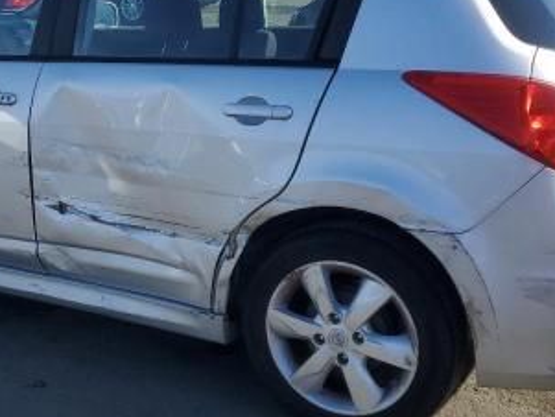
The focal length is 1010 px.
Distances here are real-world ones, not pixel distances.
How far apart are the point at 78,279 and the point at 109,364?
1.21 ft

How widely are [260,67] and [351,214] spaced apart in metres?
0.58

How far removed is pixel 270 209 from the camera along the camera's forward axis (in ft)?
11.0

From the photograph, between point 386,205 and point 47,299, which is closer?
point 386,205

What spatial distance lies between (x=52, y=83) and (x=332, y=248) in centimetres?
125

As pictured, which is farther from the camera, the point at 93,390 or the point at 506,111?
the point at 93,390

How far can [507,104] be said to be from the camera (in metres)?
3.07

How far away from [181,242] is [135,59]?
0.69 m

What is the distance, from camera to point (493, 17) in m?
3.18

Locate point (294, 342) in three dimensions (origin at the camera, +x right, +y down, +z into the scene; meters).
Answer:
(0.05, 0.45, 3.48)

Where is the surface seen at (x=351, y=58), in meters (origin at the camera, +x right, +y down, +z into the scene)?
(0.23, -0.48, 3.28)

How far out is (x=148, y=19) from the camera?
3.71 meters

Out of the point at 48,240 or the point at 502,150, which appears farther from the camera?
the point at 48,240

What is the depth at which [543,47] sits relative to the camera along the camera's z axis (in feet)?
10.5

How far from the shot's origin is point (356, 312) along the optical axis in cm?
330

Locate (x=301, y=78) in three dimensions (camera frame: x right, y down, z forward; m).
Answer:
(0.08, -0.42, 3.32)

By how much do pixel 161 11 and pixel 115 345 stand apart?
137 cm

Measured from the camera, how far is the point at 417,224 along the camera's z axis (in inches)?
124

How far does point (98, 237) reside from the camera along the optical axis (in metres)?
3.71

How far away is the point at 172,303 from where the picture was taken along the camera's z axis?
11.9 ft
